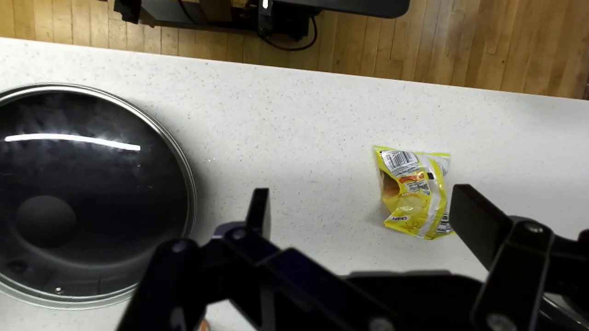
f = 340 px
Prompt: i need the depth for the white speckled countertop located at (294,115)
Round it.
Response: 19 inches

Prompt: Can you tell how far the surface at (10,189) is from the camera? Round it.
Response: 17 inches

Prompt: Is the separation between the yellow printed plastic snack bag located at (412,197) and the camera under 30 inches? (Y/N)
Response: Y

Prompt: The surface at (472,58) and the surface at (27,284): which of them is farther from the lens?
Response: The surface at (472,58)

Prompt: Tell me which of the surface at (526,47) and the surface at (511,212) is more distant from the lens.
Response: The surface at (526,47)

